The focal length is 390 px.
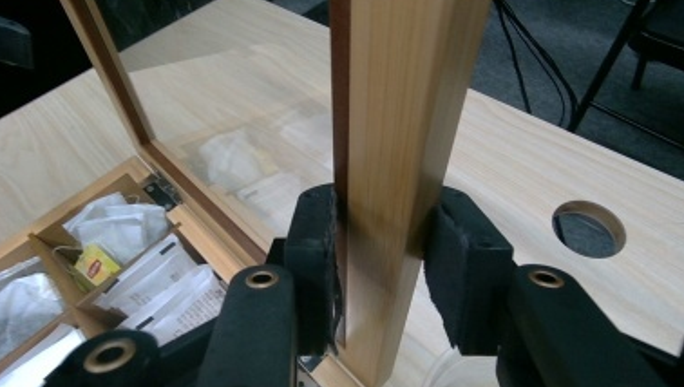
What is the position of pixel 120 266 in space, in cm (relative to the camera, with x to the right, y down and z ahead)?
(-13.7, 4.5, 24.3)

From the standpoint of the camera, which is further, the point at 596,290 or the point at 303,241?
the point at 596,290

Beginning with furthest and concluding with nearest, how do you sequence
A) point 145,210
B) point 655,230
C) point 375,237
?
1. point 655,230
2. point 145,210
3. point 375,237

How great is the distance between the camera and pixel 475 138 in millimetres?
355

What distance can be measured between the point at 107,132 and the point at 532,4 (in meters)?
1.67

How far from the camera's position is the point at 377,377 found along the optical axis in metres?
0.17

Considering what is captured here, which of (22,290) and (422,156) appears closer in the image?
(422,156)

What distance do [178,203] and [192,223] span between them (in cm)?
2.2

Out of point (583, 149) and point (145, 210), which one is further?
point (583, 149)

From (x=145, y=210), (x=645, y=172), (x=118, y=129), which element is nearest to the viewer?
(x=145, y=210)

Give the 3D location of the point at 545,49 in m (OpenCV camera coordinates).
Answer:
(0.724, -0.512, 1.379)

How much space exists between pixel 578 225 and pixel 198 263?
280 millimetres

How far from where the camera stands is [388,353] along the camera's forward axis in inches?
6.11

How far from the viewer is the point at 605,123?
1.12 metres

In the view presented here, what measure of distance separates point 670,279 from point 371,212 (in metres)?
0.28

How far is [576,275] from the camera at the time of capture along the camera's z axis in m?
0.27

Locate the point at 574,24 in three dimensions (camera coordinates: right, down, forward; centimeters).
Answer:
(86.9, -63.3, 144.5)

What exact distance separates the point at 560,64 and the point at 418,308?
4.472 ft

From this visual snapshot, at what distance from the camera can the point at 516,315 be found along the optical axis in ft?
0.22

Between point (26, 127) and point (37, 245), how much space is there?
272 mm

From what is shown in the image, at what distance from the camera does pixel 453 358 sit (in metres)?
0.16

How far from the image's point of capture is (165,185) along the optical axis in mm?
261

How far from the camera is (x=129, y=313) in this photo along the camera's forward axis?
232 millimetres
